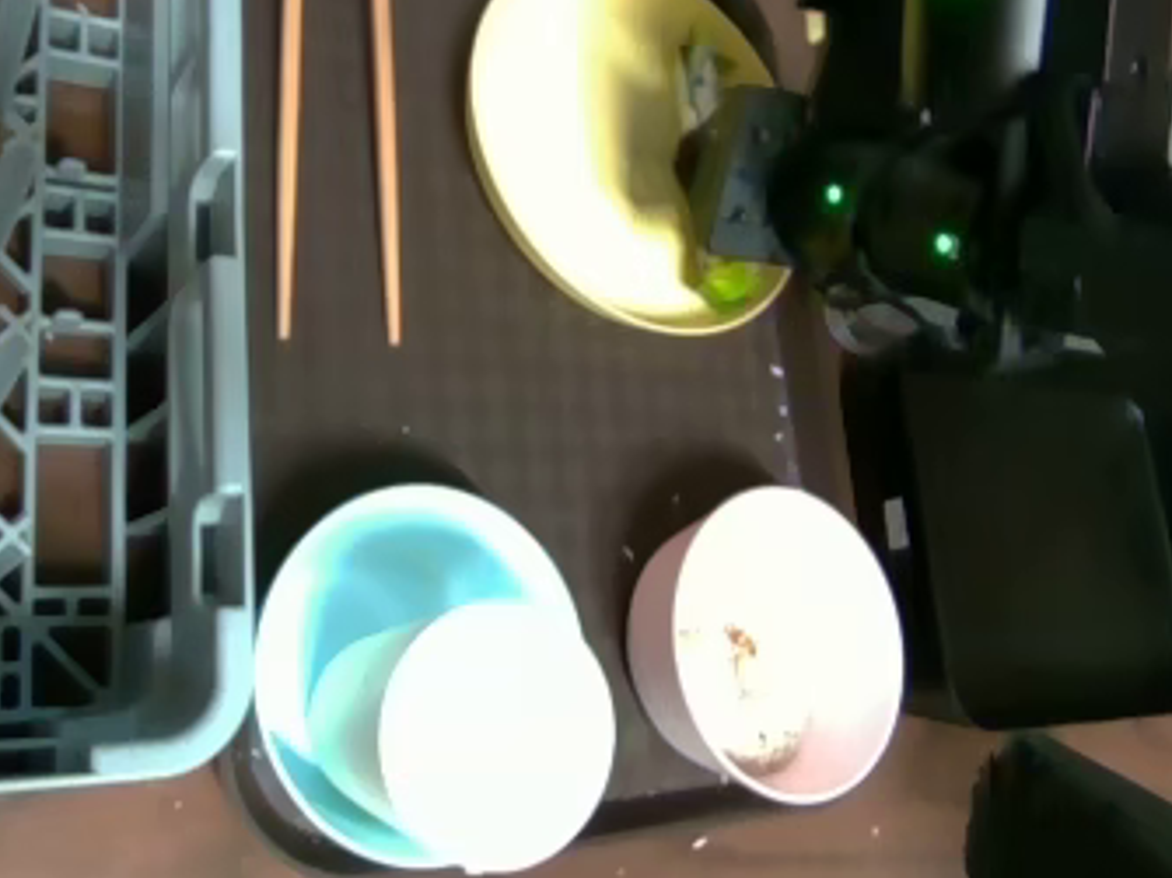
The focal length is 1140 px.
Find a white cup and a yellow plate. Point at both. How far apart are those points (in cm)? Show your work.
White cup: at (460, 708), depth ≈ 32.2 cm
Yellow plate: at (592, 22), depth ≈ 52.3 cm
Gap in the image plane ≈ 27.0 cm
Depth gap = 52.3 − 32.2 = 20.1 cm
Straight-line distance = √(gap in the image plane² + depth gap²) = √(27.0² + 20.1²) = 33.7 cm
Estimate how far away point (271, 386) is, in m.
0.41
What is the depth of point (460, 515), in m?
0.39
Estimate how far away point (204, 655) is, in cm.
29.3
